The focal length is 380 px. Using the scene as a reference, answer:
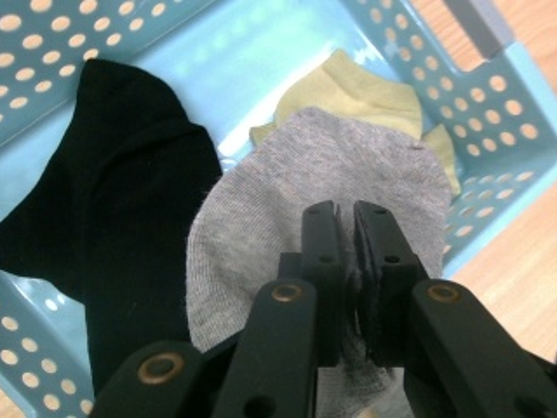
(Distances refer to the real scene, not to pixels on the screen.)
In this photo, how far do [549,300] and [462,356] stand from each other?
0.894 ft

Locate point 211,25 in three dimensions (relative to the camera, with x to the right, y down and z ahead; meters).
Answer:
(-0.041, -0.115, 0.239)

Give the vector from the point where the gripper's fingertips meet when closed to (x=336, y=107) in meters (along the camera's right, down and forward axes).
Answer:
(0.019, -0.073, 0.127)

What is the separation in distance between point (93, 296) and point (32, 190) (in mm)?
65

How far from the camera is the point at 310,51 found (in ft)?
0.801

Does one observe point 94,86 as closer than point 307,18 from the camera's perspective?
Yes

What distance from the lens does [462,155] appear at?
24.5 cm

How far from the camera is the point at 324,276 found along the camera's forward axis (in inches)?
3.10

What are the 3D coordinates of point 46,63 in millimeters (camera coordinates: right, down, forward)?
(-118, -74, 201)

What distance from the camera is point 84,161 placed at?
0.218 m

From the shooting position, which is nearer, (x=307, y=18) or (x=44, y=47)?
(x=44, y=47)

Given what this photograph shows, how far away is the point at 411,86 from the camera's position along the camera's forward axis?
0.800 feet

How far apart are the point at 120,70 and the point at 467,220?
20.7 centimetres

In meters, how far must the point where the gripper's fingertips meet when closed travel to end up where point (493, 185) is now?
0.139

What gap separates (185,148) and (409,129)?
0.447ft

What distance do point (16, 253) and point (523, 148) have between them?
10.81 inches

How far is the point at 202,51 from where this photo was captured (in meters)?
0.238

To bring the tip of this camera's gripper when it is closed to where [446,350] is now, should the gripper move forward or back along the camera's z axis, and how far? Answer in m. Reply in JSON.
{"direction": "back", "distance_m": 0.057}

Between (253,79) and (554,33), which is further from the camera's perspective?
(554,33)

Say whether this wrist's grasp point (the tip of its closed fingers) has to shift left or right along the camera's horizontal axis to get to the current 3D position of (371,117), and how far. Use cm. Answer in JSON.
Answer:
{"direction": "right", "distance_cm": 4.0}

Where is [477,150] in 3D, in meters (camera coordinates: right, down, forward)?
(0.127, -0.037, 0.230)

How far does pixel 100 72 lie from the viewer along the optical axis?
0.216 meters

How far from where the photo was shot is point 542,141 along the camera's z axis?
0.603ft

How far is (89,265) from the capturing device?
0.215m

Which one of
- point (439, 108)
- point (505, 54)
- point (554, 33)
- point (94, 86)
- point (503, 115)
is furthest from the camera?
point (554, 33)

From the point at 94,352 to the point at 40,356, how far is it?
1.04 inches

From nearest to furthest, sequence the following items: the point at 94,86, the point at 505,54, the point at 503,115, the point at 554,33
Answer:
the point at 505,54, the point at 503,115, the point at 94,86, the point at 554,33
